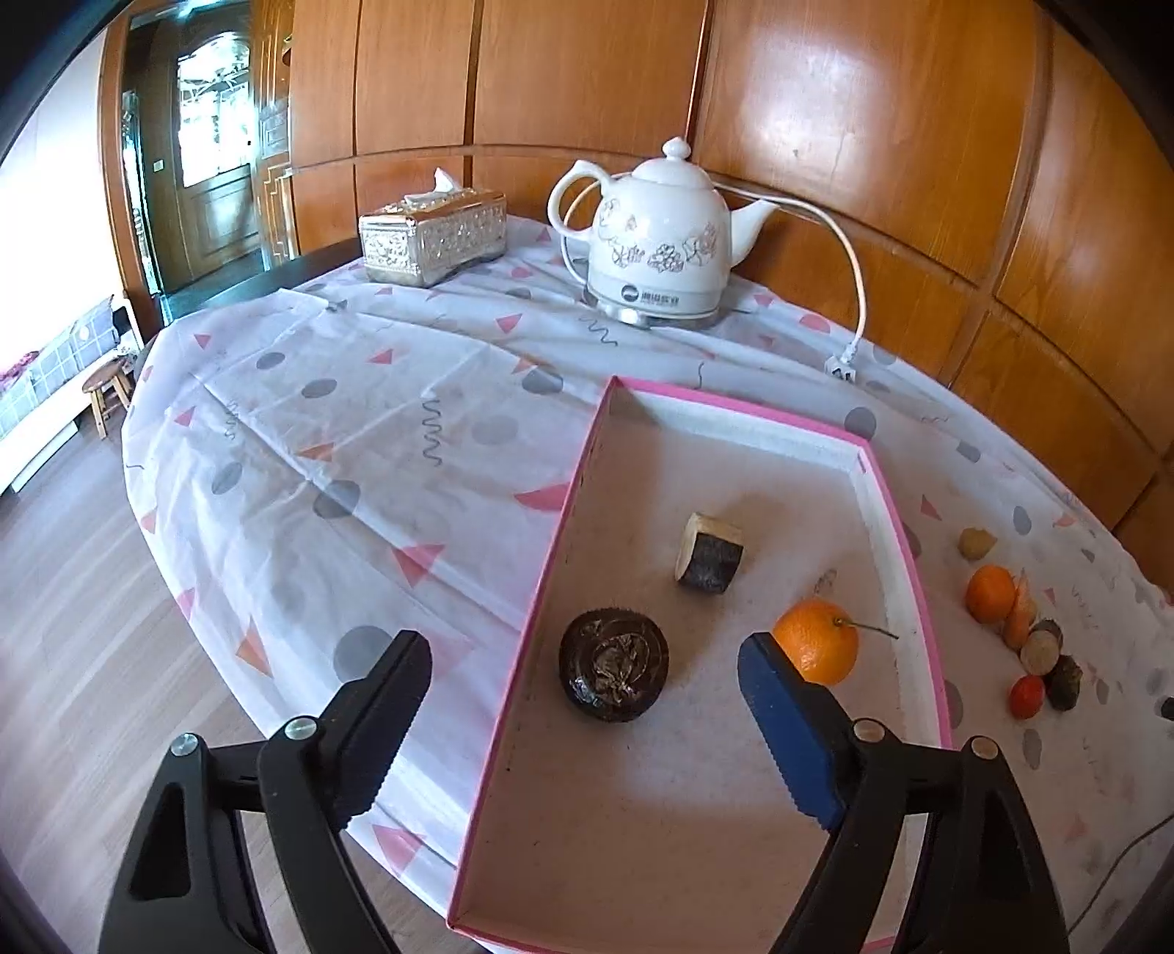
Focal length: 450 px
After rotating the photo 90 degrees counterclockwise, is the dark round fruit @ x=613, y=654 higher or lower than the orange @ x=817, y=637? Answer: Lower.
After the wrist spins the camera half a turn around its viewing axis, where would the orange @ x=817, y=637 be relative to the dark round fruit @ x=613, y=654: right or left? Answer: Left.
